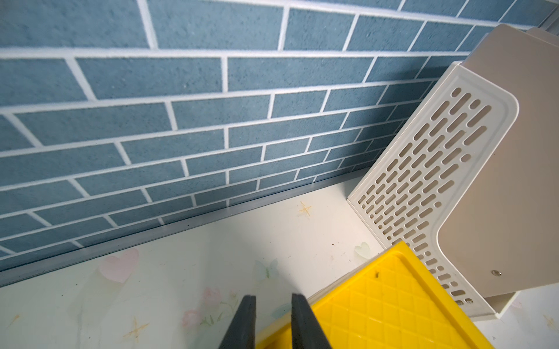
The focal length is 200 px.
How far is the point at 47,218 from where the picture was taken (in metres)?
0.254

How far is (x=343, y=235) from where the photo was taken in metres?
0.391

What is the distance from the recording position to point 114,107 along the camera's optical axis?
19.1 cm

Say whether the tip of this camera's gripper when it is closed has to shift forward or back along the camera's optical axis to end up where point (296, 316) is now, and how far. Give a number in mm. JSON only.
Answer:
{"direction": "back", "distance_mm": 19}

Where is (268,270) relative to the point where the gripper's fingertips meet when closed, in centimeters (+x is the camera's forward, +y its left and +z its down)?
(23.4, 0.8, 8.1)

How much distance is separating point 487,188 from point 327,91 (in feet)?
0.771

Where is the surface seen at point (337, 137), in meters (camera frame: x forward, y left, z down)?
(0.389, -0.127, -0.093)

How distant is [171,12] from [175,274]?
30.6 centimetres

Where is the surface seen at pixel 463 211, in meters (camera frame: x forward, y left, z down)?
(0.273, -0.266, 0.032)

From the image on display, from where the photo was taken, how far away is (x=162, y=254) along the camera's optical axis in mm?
317

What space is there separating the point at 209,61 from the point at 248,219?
9.97 inches

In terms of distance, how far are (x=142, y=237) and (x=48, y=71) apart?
259 mm

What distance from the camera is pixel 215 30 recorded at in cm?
17.9

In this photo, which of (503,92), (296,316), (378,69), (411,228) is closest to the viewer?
(296,316)

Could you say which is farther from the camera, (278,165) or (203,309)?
(278,165)

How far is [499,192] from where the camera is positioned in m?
0.238

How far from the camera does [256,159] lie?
0.337 metres

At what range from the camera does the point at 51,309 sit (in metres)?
0.258

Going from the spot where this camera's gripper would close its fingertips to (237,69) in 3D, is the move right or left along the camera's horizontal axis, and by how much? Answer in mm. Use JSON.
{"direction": "left", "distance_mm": 39}

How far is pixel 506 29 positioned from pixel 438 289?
10.70 inches

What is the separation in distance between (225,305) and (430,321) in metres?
0.261

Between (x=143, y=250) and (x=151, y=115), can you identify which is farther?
(x=143, y=250)

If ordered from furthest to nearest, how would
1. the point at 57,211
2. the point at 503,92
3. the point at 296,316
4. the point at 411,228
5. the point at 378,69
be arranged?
the point at 411,228
the point at 378,69
the point at 57,211
the point at 503,92
the point at 296,316

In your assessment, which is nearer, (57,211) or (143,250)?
(57,211)

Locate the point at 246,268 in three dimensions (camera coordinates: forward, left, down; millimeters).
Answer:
(327, 45, 127)

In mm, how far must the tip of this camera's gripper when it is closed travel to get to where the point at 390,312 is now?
69

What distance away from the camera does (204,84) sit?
20.9 cm
